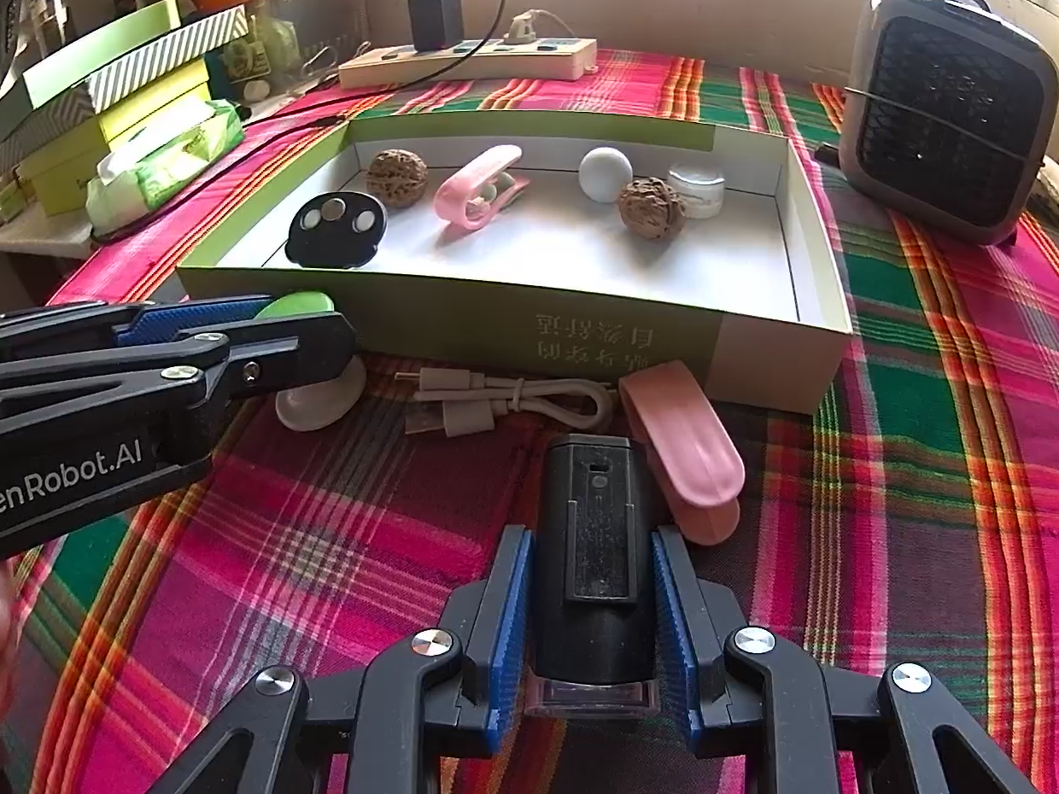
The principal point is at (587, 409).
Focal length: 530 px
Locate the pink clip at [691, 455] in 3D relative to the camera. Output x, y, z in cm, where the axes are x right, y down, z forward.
(2.5, 1.1, 12.2)
